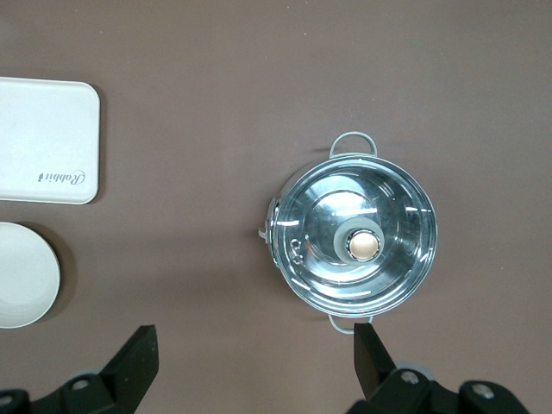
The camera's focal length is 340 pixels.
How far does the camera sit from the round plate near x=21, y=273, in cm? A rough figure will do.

The round plate near x=21, y=273 appears at a camera distance of 63 centimeters.

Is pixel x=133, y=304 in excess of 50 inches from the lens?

no

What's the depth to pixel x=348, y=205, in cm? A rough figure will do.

From where the picture was taken, pixel x=348, y=205 is about 59 centimeters away.

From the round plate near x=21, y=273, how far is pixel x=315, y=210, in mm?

The distance separating the round plate near x=21, y=273 and pixel x=315, y=210 is roughly 567 millimeters.

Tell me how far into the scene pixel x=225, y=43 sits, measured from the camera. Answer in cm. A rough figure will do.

Measured from the camera, pixel x=225, y=43 is 59 centimeters away.

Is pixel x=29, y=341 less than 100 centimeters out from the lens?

yes

